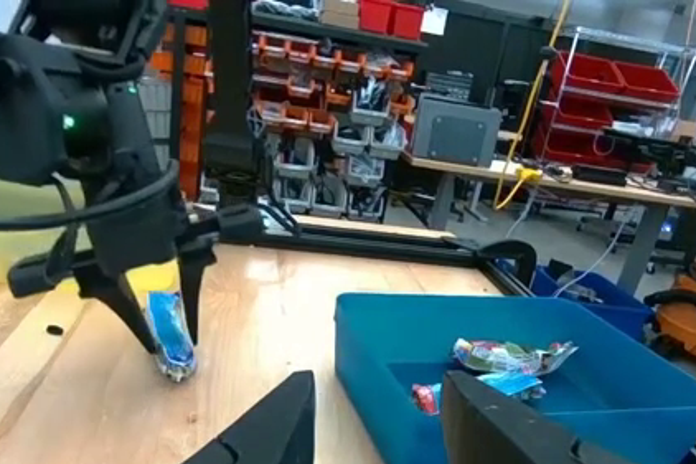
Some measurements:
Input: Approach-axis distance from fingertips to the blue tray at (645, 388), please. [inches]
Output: The blue tray at (645, 388) is 11.6 in ahead.
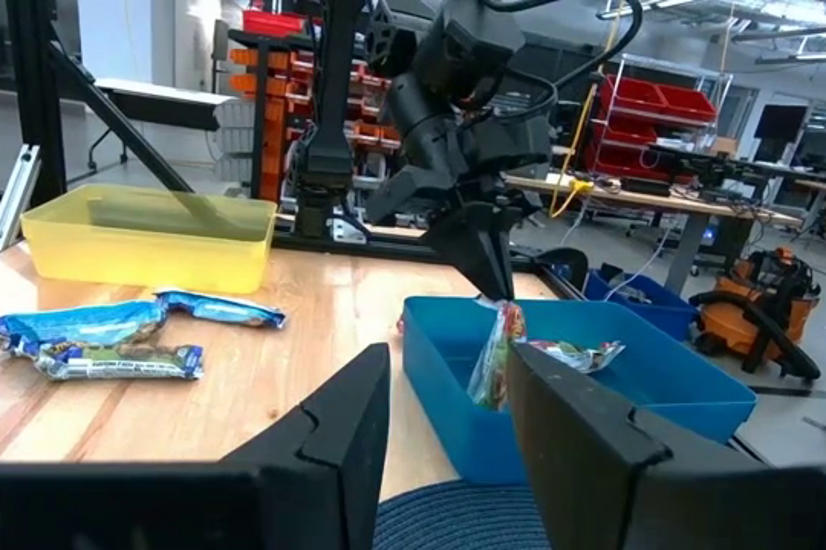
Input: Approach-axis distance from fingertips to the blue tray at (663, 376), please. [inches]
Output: The blue tray at (663, 376) is 12.5 in ahead.
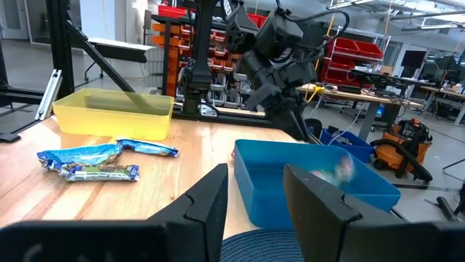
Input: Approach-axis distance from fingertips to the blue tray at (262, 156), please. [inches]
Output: The blue tray at (262, 156) is 14.4 in ahead.
